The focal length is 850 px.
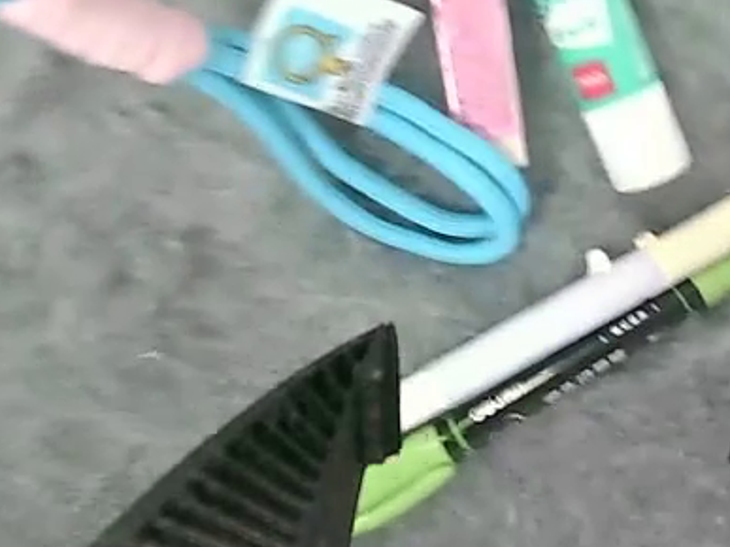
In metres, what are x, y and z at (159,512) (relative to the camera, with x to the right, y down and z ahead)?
(-0.021, 0.025, 0.095)

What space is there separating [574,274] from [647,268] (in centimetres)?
1.9

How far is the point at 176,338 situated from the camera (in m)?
0.221

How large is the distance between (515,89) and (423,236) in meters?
0.043

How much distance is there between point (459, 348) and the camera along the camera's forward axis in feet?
0.707

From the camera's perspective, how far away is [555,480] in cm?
22.6

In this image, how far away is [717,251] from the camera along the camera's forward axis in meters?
0.202

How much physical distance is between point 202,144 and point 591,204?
0.097 metres

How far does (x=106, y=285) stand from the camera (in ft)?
0.714

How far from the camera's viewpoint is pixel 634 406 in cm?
22.1

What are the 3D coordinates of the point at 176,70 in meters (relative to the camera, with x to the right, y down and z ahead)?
(-0.039, -0.042, 0.182)

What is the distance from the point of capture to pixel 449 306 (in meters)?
0.217

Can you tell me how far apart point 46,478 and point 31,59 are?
4.09 inches

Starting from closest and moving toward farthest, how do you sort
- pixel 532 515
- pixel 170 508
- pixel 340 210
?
pixel 170 508
pixel 340 210
pixel 532 515

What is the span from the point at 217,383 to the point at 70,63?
0.276 feet

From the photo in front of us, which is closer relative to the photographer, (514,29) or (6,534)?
(514,29)

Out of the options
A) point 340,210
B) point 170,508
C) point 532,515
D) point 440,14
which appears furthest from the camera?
point 532,515

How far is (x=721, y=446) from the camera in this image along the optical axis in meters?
0.223

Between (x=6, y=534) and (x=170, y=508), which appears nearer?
(x=170, y=508)

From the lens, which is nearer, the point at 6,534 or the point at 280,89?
the point at 280,89

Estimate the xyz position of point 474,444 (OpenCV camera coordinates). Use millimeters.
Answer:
(28, 43, 217)

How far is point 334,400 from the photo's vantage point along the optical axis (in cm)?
11.8

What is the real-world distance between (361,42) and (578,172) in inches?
2.53
